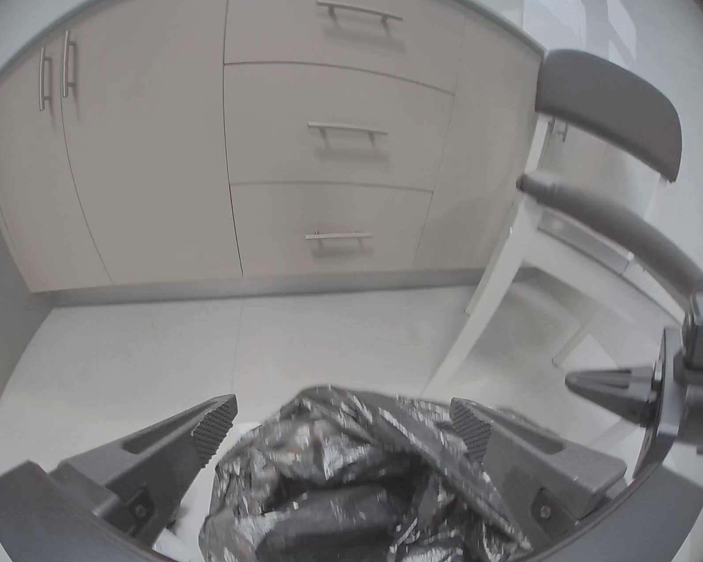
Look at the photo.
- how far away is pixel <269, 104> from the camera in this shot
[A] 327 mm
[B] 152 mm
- A
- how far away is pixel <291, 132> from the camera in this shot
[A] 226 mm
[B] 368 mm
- B
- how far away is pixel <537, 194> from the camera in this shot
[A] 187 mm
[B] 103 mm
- A
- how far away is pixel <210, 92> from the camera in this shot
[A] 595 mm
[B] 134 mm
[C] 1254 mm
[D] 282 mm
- D
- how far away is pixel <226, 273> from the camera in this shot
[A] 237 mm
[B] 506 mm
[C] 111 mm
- B
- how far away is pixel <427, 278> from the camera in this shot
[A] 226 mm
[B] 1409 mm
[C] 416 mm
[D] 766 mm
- D
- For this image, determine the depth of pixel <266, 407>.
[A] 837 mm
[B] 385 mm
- B
